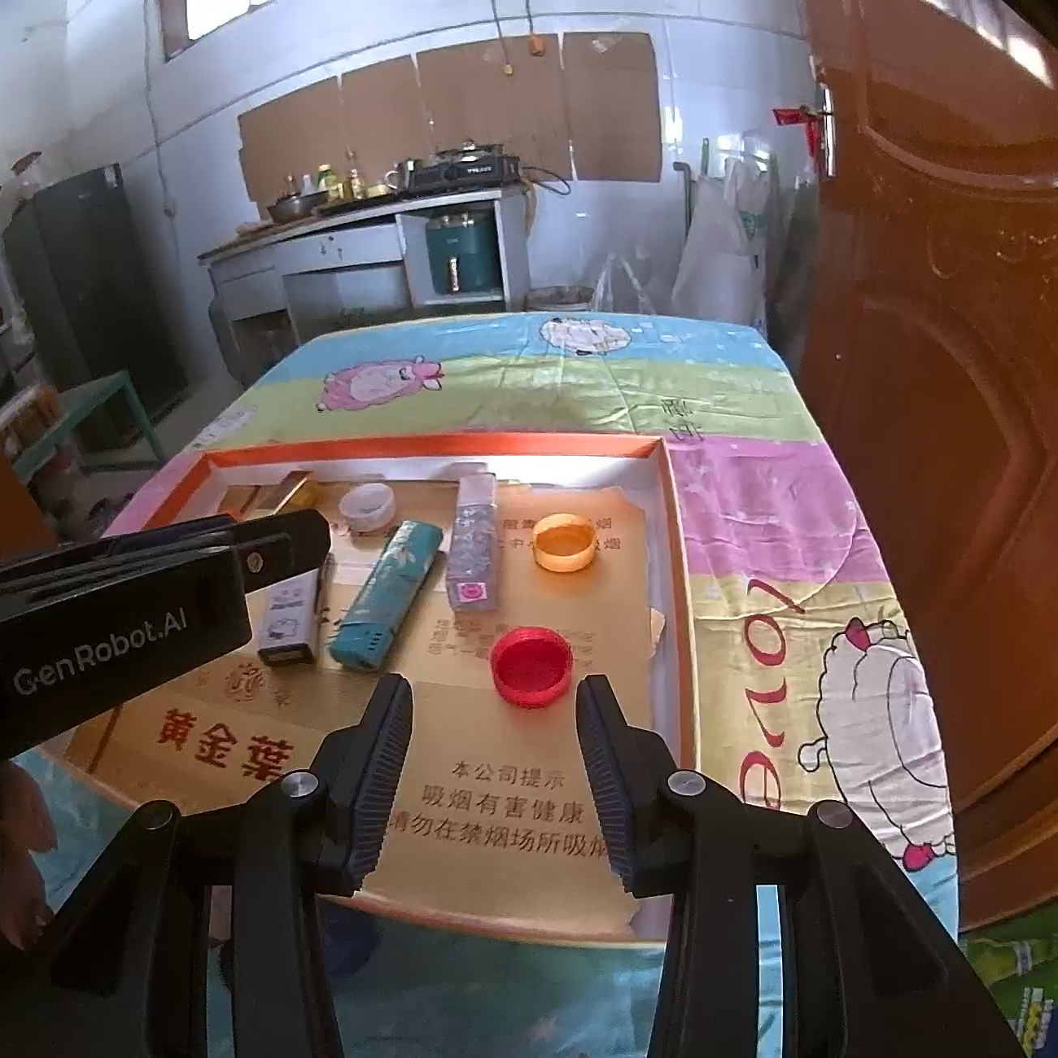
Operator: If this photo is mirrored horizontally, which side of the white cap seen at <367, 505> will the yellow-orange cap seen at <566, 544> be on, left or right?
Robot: left
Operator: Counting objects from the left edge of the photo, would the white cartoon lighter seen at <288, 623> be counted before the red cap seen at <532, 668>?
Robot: yes
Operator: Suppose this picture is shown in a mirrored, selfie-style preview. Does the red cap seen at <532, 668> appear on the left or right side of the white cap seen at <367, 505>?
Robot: left
